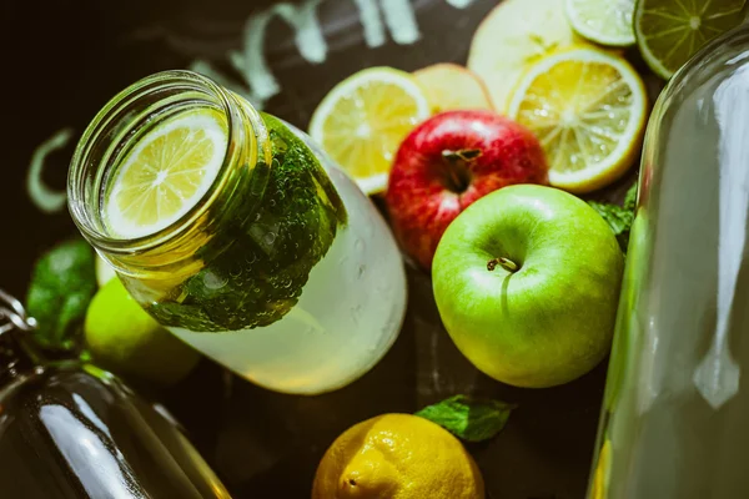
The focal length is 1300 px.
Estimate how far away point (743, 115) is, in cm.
41.1
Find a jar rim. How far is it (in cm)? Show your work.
Pixel: (125, 117)
Edges: (73, 217), (230, 92)
Size in the image = √((230 − 73)² + (217 − 92)²) = 201 px
Physical size ≈ 7.0 cm
Depth = focal length × physical size ÷ size in the image = 1300 × 7.0 ÷ 201 = 45.3 cm
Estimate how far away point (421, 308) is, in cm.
53.3
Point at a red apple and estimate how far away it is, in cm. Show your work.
Pixel: (456, 172)
Edges: (391, 221), (519, 125)
Size in the image = √((519 − 391)² + (221 − 125)²) = 160 px
Physical size ≈ 6.3 cm
Depth = focal length × physical size ÷ size in the image = 1300 × 6.3 ÷ 160 = 51.2 cm
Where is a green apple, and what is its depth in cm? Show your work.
Pixel: (529, 285)
Edges: (507, 187), (552, 384)
Size in the image = √((552 − 507)² + (384 − 187)²) = 202 px
Physical size ≈ 7.1 cm
Depth = focal length × physical size ÷ size in the image = 1300 × 7.1 ÷ 202 = 45.7 cm
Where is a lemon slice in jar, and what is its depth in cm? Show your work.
Pixel: (166, 174)
Edges: (111, 232), (220, 114)
Size in the image = √((220 − 111)² + (232 − 114)²) = 161 px
Physical size ≈ 5.5 cm
Depth = focal length × physical size ÷ size in the image = 1300 × 5.5 ÷ 161 = 44.4 cm
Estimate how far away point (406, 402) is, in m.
0.518
